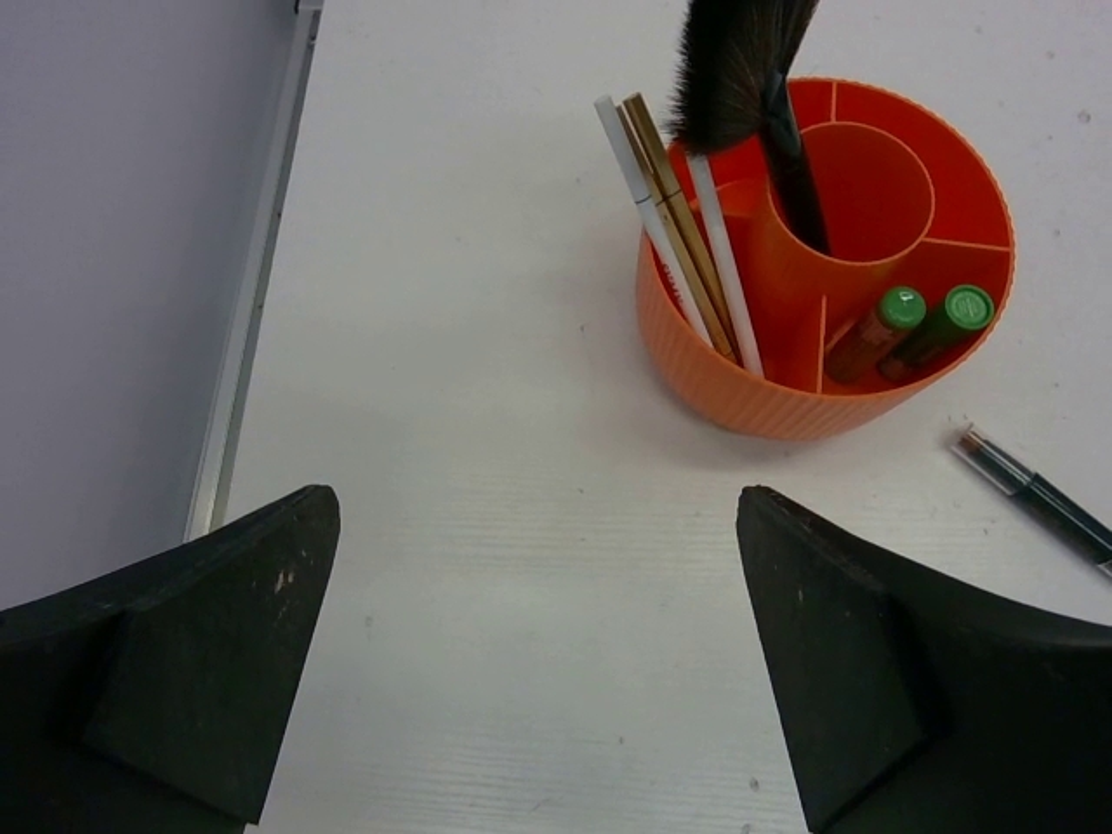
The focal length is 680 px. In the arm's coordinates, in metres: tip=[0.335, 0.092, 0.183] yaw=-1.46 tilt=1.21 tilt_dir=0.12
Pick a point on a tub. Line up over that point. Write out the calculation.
Tub: pixel (695, 374)
Spot straight below the gripper: (561, 585)
Error right in the picture: about 0.059 m
Error up in the picture: about 0.080 m
Picture right, in the arm's axes = (cos(yaw), sin(yaw)) = (cos(-1.46), sin(-1.46)) = (0.111, -0.994)
Picture up, in the arm's axes = (-sin(yaw), cos(yaw)) = (0.994, 0.111)
Move = error right * picture right + error up * picture up = 0.059 * (0.111, -0.994) + 0.080 * (0.994, 0.111) = (0.086, -0.050) m
New position = tip + move = (0.335, 0.092) + (0.086, -0.050) = (0.421, 0.042) m
Distance to move = sqrt(0.086^2 + (-0.050)^2) = 0.099 m
Lined up to begin with (within 0.02 m)? 0.099 >= 0.02, so no
